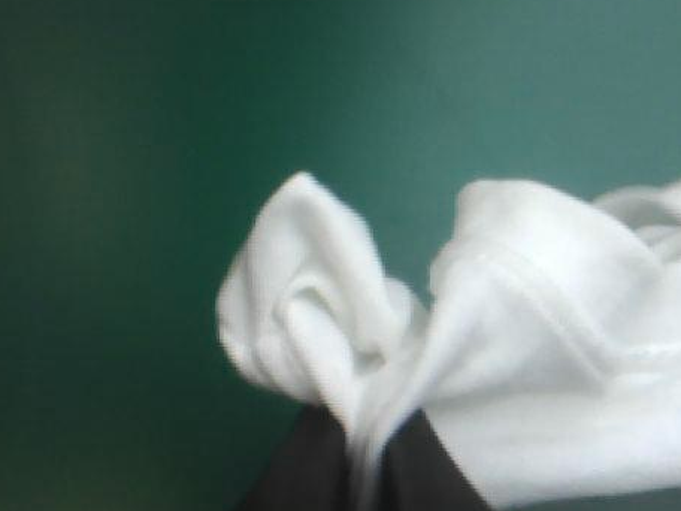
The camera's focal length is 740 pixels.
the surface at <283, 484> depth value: 3.5 in
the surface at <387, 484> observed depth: 3.7 in
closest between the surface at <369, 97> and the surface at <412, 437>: the surface at <412, 437>
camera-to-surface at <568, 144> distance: 14.1 in
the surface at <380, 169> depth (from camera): 14.3 in
